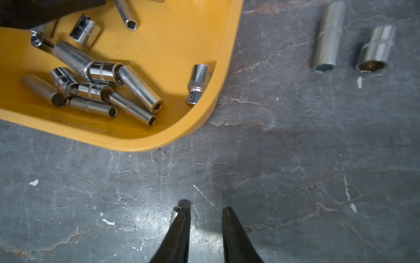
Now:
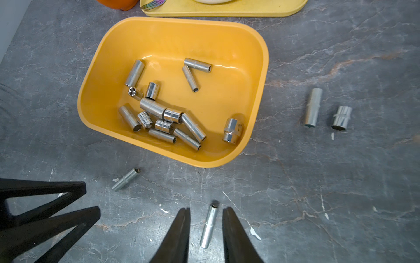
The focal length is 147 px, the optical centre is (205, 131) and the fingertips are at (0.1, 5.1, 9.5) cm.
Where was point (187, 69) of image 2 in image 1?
out of view
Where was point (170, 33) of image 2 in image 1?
out of view
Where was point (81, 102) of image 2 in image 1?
out of view
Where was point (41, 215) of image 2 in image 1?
out of view
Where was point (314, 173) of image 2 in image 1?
[333, 143]
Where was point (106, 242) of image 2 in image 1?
out of view
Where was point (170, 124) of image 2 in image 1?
[103, 86]
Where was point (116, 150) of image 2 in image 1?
[32, 138]
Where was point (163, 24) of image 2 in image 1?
out of view
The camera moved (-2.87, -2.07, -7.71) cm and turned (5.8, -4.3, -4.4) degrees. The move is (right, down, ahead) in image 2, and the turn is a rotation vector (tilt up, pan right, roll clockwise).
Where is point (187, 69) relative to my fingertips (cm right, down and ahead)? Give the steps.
Match in image 1: out of view, so can't triangulate
Estimated depth ~ 24.2 cm
Right of the camera ~ -3.0 cm
Down from the camera ~ -9.4 cm
From the fingertips = (right, down, depth) - fingertips = (-3.0, -9.4, 24.2) - (0.1, 5.1, 9.5) = (-3.1, -14.5, 14.7) cm
Between the fingers? no
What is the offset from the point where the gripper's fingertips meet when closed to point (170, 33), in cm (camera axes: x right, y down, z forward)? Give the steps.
Match in image 1: out of view, so can't triangulate
Estimated depth ~ 21.9 cm
Right of the camera ~ -5.2 cm
Down from the camera ~ -13.6 cm
From the fingertips = (right, down, depth) - fingertips = (-5.2, -13.6, 21.9) - (0.1, 5.1, 9.5) = (-5.3, -18.7, 12.4) cm
Between the fingers? no
